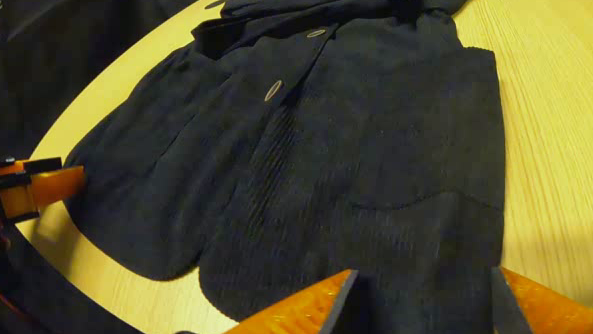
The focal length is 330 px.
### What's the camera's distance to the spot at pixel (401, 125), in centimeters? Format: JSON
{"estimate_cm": 22.6}

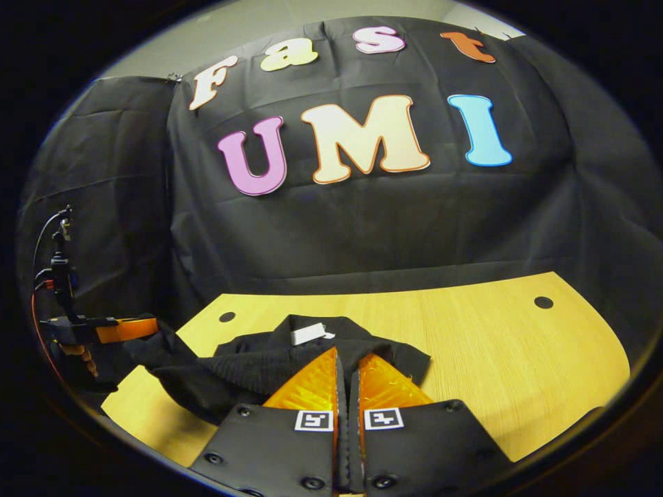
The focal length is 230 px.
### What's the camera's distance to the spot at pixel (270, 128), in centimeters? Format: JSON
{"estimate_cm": 67.5}

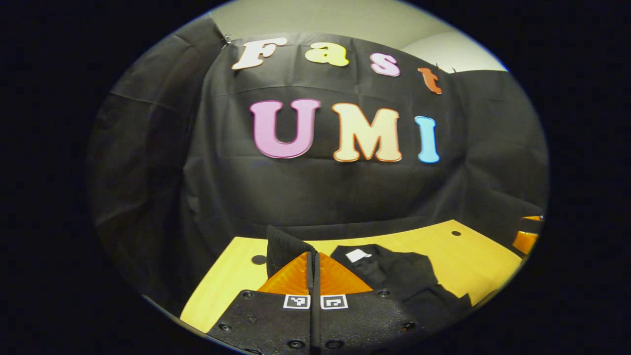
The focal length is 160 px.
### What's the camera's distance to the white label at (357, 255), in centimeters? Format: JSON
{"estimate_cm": 42.4}

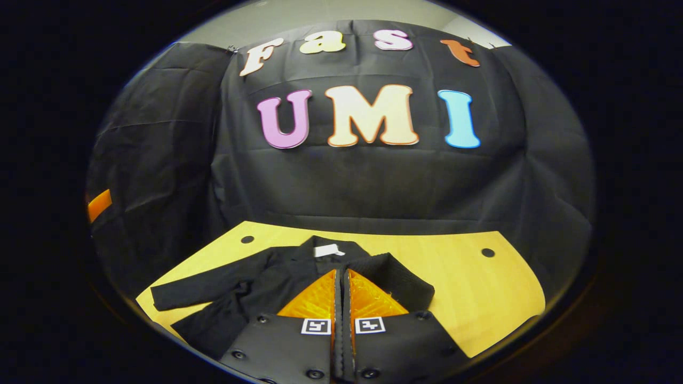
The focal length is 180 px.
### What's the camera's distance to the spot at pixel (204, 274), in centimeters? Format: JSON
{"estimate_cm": 34.9}

